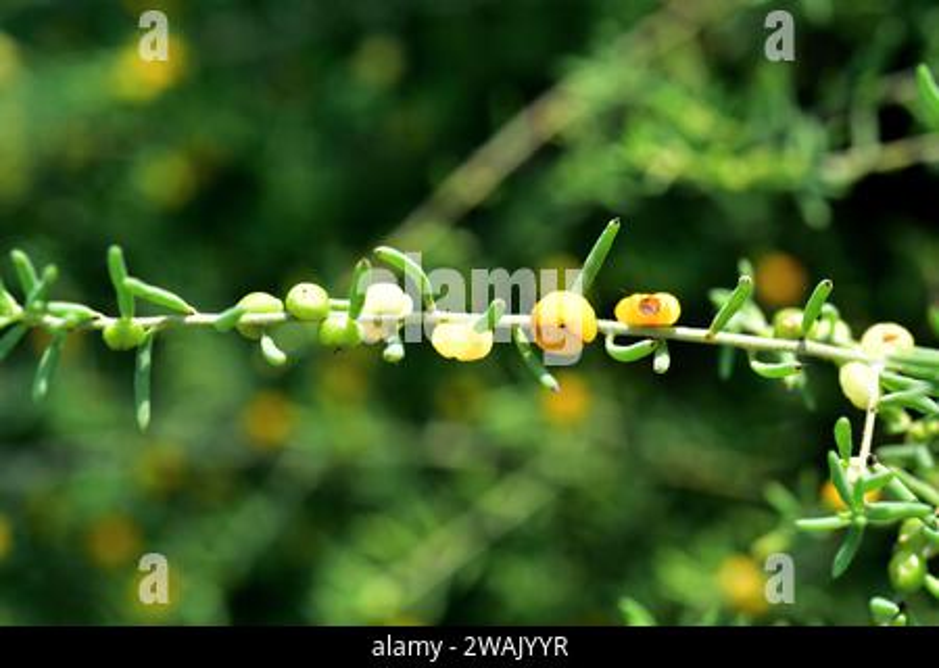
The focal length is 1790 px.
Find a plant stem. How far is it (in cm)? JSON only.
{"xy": [506, 320], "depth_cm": 16.5}
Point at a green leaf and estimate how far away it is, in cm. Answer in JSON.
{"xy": [145, 383], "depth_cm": 17.0}
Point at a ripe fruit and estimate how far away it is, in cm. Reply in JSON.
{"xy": [647, 309], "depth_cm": 16.4}
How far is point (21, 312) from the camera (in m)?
0.171
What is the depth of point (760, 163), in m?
0.252
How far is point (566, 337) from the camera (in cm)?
16.2
